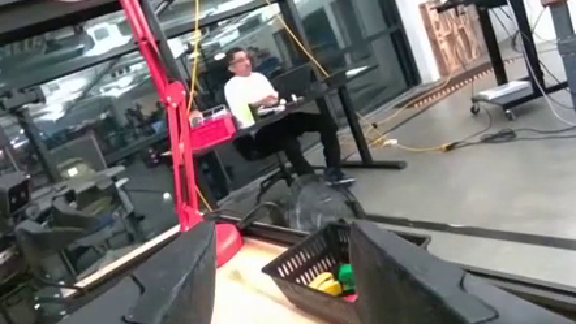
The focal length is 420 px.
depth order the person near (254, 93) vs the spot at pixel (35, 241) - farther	the person near (254, 93)
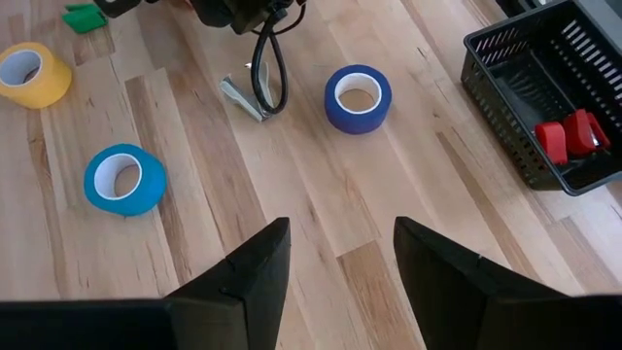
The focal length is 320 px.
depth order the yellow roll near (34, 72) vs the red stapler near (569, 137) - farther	the yellow roll
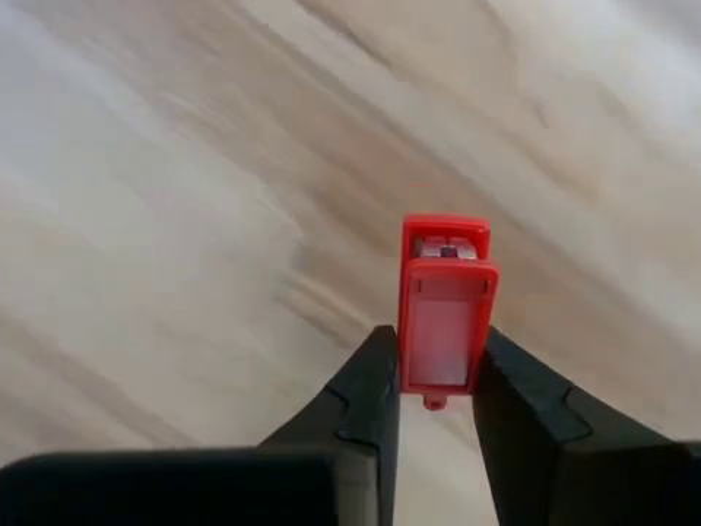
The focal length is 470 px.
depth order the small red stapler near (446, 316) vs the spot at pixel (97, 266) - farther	the spot at pixel (97, 266)
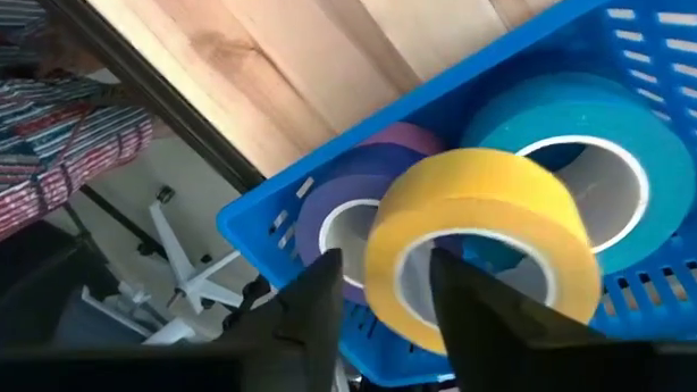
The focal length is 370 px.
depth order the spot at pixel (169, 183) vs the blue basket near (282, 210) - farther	the spot at pixel (169, 183)
